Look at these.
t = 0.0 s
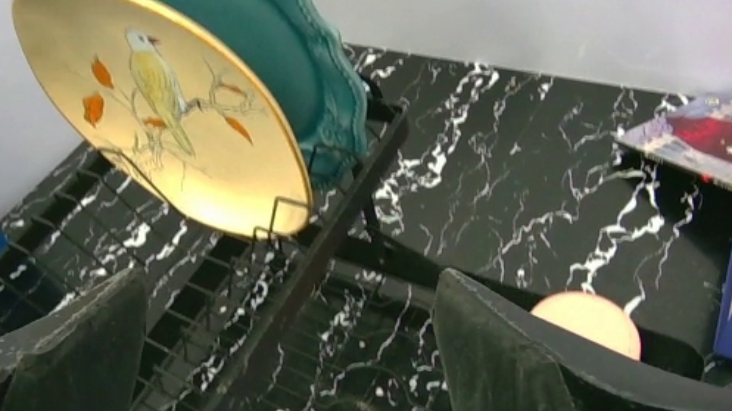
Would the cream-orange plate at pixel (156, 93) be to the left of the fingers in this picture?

yes

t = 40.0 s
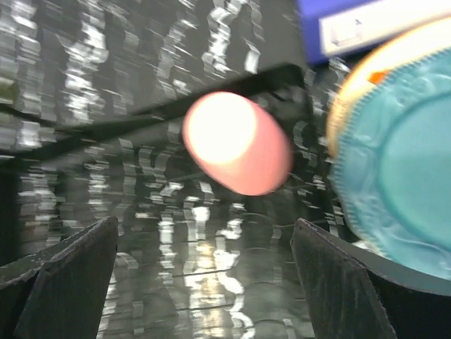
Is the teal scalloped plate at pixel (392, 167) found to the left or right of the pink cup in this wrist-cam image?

right

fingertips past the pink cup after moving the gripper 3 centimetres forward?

no

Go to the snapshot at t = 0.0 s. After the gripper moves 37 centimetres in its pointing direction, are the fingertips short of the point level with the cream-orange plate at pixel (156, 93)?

no

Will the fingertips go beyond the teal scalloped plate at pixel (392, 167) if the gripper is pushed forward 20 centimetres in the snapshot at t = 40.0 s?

yes

